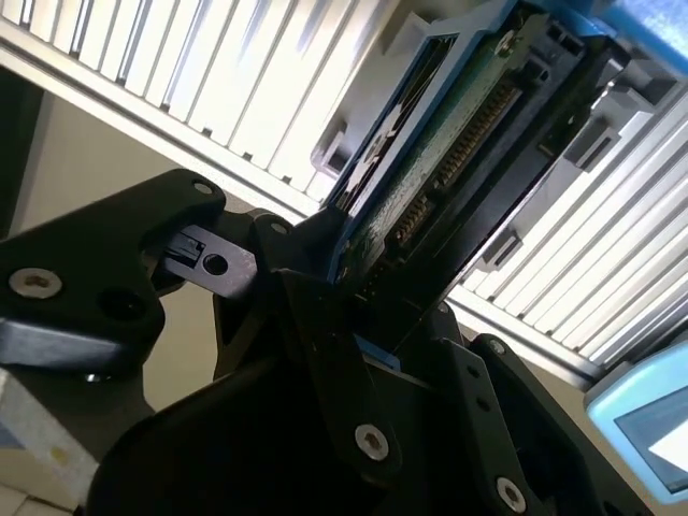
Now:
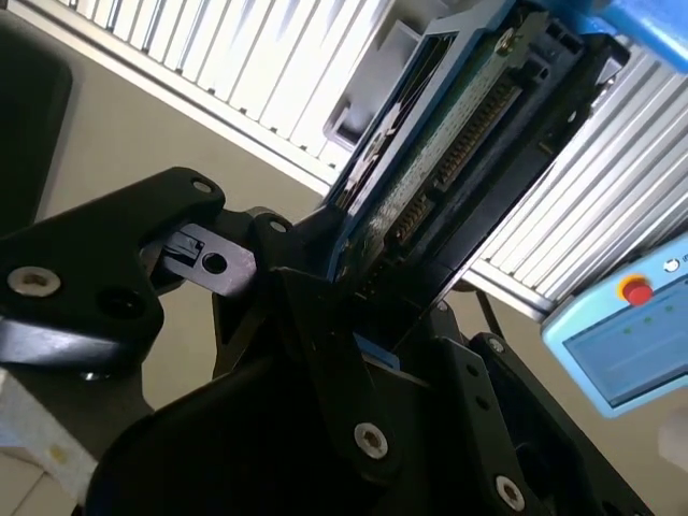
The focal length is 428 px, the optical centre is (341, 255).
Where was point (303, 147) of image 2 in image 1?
[286, 179]
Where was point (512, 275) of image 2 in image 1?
[549, 335]
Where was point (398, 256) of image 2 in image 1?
moved
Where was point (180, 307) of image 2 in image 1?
[167, 328]
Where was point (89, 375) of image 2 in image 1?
on the gripper
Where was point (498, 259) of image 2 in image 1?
[533, 316]
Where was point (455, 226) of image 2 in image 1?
moved
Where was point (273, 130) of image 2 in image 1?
[247, 158]
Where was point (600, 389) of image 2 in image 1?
[657, 473]
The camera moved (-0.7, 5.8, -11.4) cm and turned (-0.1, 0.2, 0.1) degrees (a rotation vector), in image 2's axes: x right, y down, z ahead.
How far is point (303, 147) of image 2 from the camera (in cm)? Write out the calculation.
Match in image 1: (286, 179)
Lens distortion: small
With the camera's turn undone = (286, 179) rotated by (0.1, -0.2, -0.1) degrees = (284, 178)
Disparity in y = 178 - 147 = 31 px
Pixels from centre = 178 - 255 = -77 px
Depth = (focal length * move down - pixels from centre * move ahead) / disparity = (428 * 5.8 - (-77) * (-11.4)) / 31 = (2482.4 - 877.8) / 31 = 1604.6 / 31 = 51.8 cm
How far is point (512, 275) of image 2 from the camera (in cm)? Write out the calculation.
Match in image 1: (549, 335)
Lens distortion: small
With the camera's turn undone = (549, 335) rotated by (0.1, -0.2, -0.1) degrees = (547, 334)
Disparity in y = 334 - 275 = 59 px
Pixels from centre = 334 - 255 = 79 px
Depth = (focal length * move down - pixels from centre * move ahead) / disparity = (428 * 5.8 - 79 * (-11.4)) / 59 = (2482.4 - (-900.6)) / 59 = 3383 / 59 = 57.3 cm
